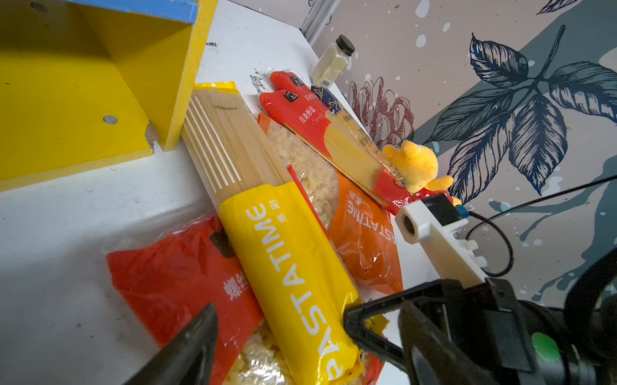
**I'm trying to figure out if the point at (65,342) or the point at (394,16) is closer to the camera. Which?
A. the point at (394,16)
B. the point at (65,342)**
B

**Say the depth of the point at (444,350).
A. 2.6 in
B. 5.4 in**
A

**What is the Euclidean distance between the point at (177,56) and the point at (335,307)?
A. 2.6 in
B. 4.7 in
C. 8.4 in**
C

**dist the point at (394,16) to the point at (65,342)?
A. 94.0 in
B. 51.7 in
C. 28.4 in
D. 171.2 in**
C

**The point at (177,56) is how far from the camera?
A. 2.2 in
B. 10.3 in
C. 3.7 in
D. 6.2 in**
D

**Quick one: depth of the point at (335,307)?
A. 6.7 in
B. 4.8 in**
A

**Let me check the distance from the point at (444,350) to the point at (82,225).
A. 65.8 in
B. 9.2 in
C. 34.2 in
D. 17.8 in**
B

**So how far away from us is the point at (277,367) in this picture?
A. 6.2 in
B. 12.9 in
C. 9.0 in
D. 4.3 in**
A

